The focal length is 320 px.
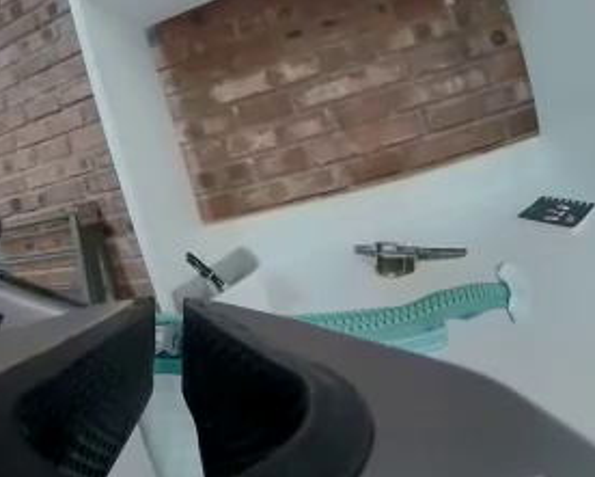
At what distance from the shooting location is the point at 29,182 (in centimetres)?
66.6

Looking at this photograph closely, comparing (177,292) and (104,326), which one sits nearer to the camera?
(104,326)

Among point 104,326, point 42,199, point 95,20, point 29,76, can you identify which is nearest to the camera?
point 104,326

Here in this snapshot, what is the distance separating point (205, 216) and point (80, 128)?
37.8 centimetres

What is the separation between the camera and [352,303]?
461 mm

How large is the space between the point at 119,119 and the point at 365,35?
1.686 feet

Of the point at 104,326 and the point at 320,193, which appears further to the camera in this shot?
the point at 320,193

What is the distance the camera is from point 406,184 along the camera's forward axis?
626 millimetres

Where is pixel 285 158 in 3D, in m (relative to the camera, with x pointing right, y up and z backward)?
(-0.020, 0.163, -0.679)

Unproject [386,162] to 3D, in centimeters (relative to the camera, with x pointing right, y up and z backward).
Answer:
(18.9, 14.8, -69.6)

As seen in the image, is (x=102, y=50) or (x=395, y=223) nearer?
(x=102, y=50)

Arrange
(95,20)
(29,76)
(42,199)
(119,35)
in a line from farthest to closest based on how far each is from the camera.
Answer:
(42,199)
(29,76)
(119,35)
(95,20)

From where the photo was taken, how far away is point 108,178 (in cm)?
67.4

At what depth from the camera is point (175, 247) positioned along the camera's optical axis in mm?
491

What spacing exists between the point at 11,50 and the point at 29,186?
1.284 ft

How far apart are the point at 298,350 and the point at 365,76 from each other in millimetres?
661

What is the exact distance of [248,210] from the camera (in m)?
0.717

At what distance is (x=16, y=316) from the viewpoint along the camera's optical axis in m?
0.097

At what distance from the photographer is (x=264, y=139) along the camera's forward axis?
0.662 metres

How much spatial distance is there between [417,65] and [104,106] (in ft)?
1.982

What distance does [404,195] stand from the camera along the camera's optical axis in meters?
0.629

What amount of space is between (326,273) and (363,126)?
0.311 m

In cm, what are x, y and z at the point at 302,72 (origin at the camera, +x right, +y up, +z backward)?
(2.7, 32.6, -61.6)
